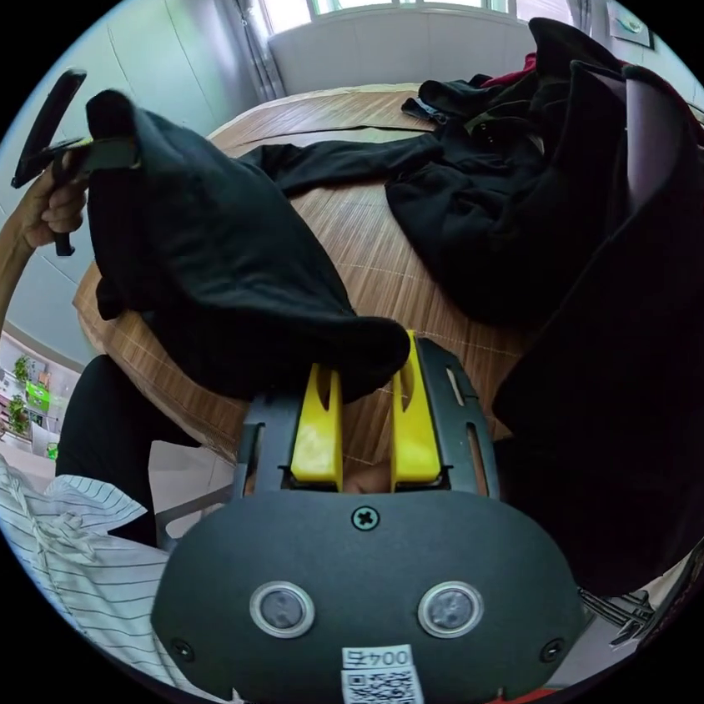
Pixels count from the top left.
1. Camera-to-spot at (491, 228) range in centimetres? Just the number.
17.6
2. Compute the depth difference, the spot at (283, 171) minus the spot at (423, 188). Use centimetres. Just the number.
10.7
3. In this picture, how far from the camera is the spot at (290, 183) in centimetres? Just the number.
35.6
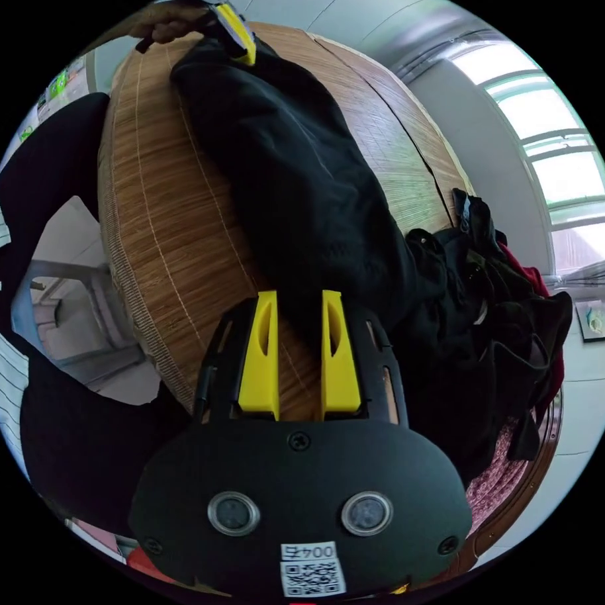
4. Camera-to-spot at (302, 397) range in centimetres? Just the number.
20.2
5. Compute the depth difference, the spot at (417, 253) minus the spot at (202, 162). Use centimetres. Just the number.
13.4
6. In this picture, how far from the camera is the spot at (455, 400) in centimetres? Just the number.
16.6
